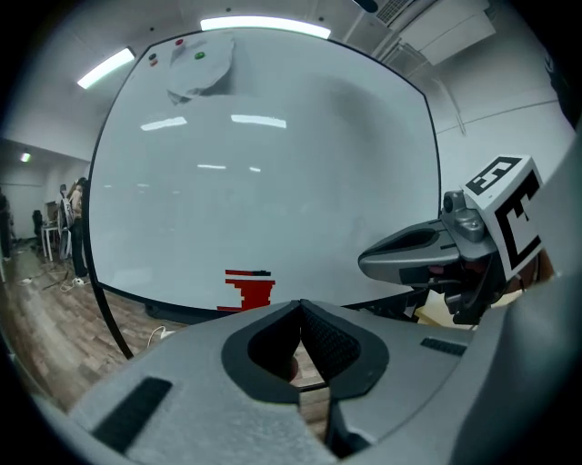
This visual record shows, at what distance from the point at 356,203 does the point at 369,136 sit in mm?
187

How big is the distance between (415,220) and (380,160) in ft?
0.727

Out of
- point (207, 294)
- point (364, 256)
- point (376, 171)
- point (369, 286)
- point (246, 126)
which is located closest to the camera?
point (364, 256)

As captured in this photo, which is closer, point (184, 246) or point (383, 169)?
point (184, 246)

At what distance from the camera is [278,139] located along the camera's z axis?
0.248m

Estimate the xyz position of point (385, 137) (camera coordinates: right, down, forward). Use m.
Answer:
(0.249, -0.263, 0.293)

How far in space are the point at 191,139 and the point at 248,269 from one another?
11.85 inches

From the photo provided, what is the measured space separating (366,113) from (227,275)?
20.71 inches

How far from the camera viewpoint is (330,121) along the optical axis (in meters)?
0.261

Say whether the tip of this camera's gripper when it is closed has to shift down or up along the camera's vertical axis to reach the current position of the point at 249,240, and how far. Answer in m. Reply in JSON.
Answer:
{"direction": "up", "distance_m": 0.038}

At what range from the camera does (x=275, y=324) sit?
2.90 inches

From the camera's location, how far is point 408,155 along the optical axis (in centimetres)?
31.7

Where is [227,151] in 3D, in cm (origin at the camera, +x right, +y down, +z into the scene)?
(-13.2, -16.1, 23.2)

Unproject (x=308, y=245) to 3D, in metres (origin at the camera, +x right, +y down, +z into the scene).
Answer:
(0.030, 0.028, 0.291)

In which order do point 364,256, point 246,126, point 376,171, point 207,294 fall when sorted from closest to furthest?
point 364,256, point 246,126, point 207,294, point 376,171

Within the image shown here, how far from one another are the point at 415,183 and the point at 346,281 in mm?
369

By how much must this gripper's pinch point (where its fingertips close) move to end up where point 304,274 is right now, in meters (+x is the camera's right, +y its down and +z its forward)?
(0.013, 0.041, 0.189)

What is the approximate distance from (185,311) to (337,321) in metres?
0.366

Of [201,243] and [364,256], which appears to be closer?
[364,256]

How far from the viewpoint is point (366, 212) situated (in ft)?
1.012

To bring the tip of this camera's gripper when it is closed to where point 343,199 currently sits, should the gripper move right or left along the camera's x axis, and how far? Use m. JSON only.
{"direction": "right", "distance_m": 0.100}

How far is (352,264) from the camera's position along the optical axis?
0.321 metres

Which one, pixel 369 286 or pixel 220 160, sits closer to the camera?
pixel 220 160

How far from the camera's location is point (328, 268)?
309 millimetres

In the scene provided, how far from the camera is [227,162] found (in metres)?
0.236

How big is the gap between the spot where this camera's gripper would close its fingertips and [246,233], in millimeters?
191

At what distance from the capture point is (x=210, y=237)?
0.817 feet
